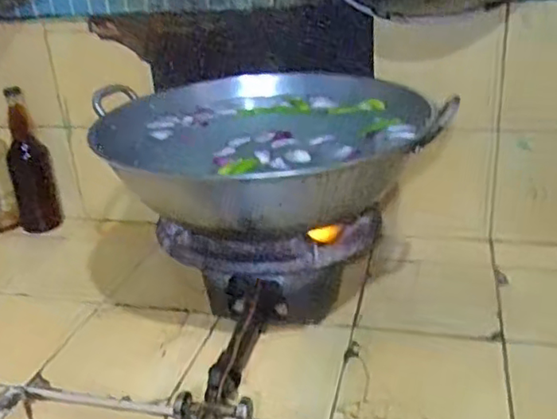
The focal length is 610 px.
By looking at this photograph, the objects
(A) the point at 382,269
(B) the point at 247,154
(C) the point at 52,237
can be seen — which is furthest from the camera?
(C) the point at 52,237

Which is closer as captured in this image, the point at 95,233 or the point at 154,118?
the point at 154,118

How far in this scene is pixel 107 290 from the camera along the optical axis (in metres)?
0.989

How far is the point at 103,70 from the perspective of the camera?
3.618ft

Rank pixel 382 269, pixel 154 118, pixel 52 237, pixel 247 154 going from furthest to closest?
1. pixel 52 237
2. pixel 382 269
3. pixel 154 118
4. pixel 247 154

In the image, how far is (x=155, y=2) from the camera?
1036 mm

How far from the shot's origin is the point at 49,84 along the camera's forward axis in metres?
1.146

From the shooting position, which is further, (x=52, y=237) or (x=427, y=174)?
(x=52, y=237)

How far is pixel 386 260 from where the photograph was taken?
40.28 inches

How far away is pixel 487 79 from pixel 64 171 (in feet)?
2.681

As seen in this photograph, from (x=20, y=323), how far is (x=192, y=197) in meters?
0.457

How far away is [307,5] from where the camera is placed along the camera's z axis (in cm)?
98.6

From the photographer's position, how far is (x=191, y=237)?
78.4 centimetres

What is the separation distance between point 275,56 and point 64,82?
1.360 feet

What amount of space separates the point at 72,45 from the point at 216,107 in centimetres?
34.8

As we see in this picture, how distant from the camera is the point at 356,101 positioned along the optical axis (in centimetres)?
97.3

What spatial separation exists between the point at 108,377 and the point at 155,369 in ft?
0.204

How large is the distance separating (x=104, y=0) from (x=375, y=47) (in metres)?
0.478

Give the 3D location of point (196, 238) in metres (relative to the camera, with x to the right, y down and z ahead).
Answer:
(-0.106, 0.038, 0.784)

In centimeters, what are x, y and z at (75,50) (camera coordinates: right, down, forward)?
(-37.1, -29.0, 110.6)

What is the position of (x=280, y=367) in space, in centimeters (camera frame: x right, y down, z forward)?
(0.3, 20.8, 79.9)

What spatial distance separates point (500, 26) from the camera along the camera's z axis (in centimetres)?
91.0

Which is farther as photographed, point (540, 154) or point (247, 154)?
point (540, 154)
